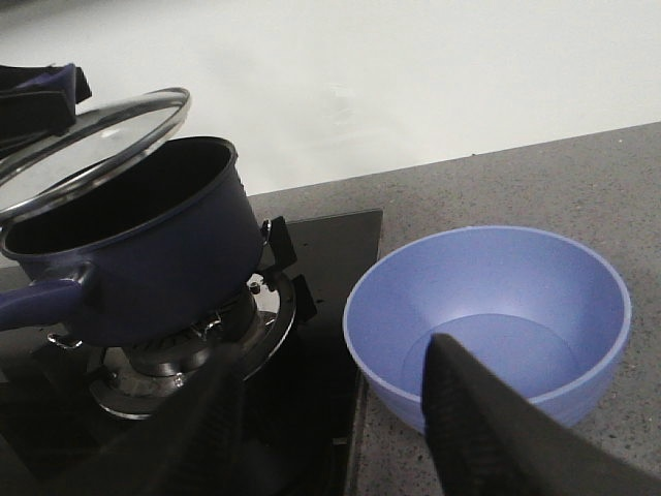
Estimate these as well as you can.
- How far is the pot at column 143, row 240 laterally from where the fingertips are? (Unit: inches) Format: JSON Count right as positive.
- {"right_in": -4.4}
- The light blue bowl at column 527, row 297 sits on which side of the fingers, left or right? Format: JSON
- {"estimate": "right"}
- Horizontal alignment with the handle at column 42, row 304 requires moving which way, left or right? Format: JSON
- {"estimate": "left"}
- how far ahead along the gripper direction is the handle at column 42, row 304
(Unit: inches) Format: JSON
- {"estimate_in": 5.5}
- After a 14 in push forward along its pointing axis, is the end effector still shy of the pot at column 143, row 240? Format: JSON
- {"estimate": false}
